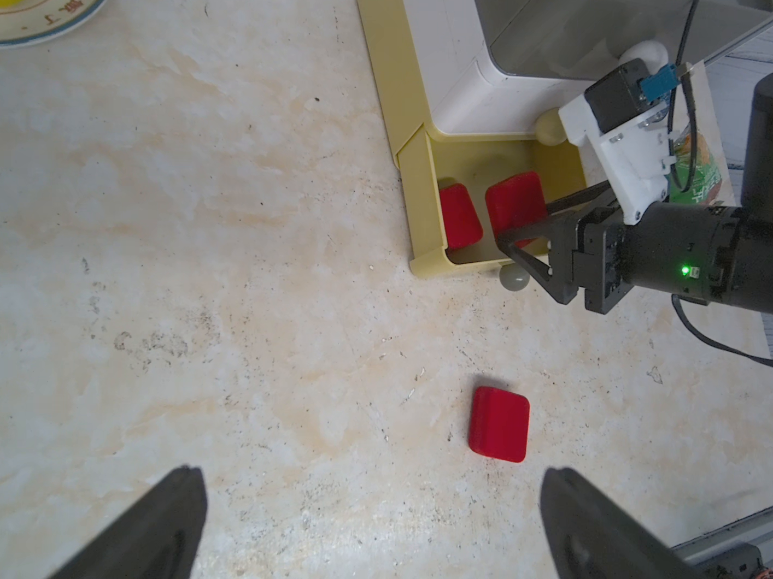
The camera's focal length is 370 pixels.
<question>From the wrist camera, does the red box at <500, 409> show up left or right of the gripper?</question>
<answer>Right.</answer>
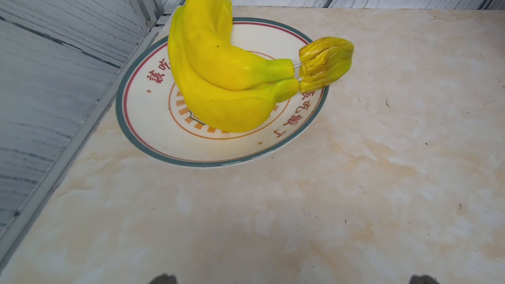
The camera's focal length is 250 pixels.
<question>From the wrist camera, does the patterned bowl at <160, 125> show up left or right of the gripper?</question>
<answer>Left.</answer>
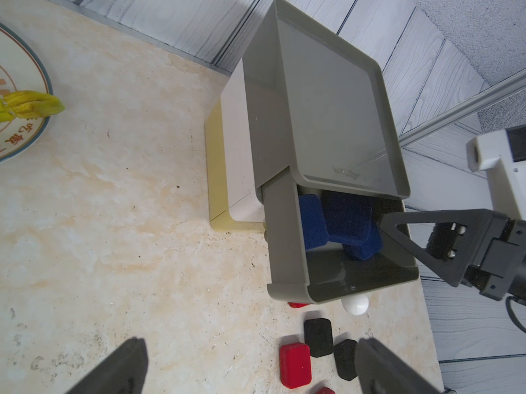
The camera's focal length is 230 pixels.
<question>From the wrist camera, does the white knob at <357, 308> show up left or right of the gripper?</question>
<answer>Right.</answer>
